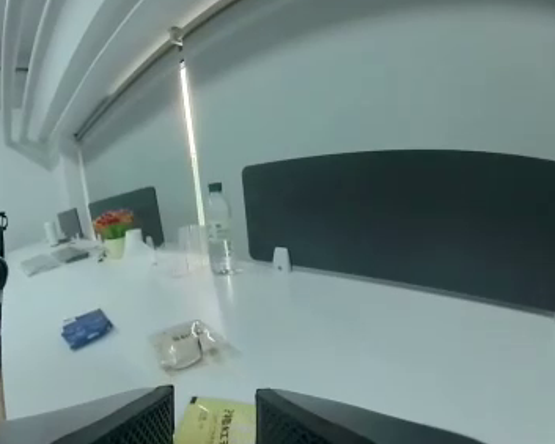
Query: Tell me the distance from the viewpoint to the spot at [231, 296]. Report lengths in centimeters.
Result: ~43.2 cm
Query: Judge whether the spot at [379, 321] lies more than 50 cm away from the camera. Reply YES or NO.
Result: NO
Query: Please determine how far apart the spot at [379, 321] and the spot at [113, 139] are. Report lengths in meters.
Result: ~1.931 m
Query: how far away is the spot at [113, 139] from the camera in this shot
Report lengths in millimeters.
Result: ~1499 mm
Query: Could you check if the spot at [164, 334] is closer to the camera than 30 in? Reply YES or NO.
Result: YES
